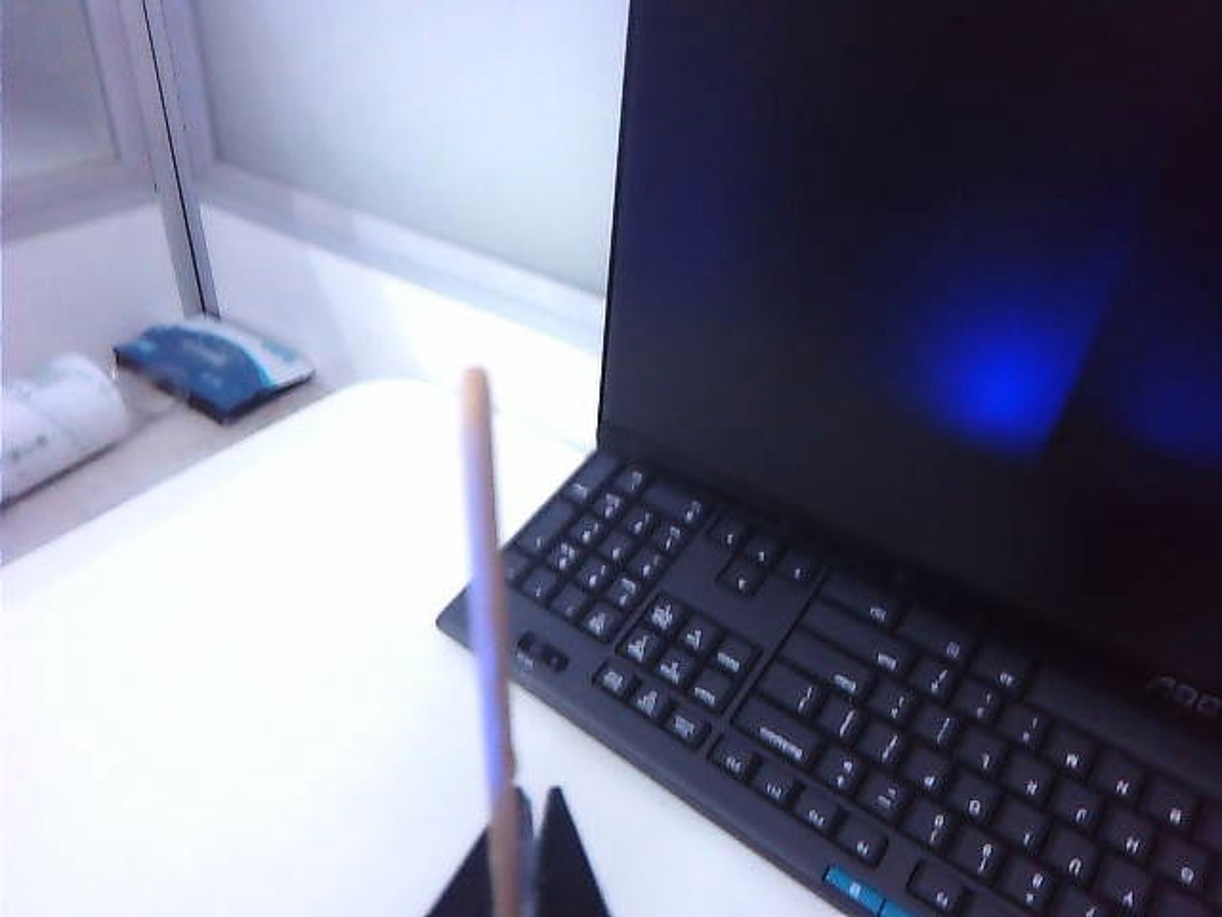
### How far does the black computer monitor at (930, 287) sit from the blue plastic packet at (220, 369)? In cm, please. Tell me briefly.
roughly 56.6 cm

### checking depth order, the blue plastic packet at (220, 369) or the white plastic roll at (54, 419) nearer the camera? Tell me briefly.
The white plastic roll is closer.

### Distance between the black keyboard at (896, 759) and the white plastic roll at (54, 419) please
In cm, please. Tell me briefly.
Best guess: 55.0 cm.

